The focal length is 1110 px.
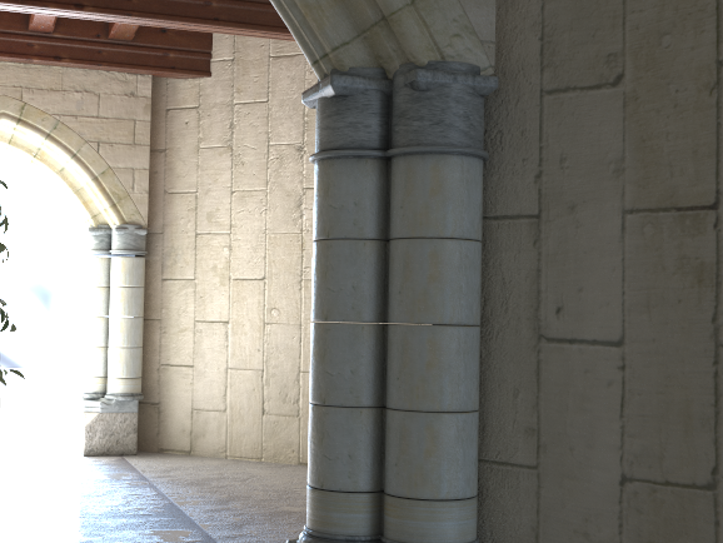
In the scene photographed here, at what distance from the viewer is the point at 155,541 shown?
17.1 feet

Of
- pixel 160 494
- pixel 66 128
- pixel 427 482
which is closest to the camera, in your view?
pixel 427 482

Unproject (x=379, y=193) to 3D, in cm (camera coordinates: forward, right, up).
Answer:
(309, 5, 22)

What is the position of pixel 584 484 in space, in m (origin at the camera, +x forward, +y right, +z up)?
(2.90, 0.58, -0.56)

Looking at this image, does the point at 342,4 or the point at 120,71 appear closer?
the point at 342,4

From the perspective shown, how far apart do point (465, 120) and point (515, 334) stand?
1.97 ft

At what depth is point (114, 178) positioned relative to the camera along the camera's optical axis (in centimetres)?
844

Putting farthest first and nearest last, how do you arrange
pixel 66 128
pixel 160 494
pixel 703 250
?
pixel 66 128
pixel 160 494
pixel 703 250

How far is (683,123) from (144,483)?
5051 millimetres

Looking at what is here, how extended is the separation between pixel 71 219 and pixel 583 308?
7925 millimetres

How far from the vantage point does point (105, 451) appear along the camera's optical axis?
327 inches

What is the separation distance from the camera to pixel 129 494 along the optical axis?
6.53m

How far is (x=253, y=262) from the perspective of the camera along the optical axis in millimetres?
8358

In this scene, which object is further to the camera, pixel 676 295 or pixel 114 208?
pixel 114 208

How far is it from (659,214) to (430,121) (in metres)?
0.64

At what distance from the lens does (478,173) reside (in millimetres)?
3042

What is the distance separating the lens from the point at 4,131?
8312mm

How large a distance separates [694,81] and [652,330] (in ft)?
2.04

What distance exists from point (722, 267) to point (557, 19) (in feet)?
2.70

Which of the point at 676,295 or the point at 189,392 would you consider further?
the point at 189,392

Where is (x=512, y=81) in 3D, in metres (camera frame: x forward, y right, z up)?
(3.12, 0.42, 0.53)

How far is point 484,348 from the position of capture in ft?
10.3

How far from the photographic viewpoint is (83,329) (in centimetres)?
1013
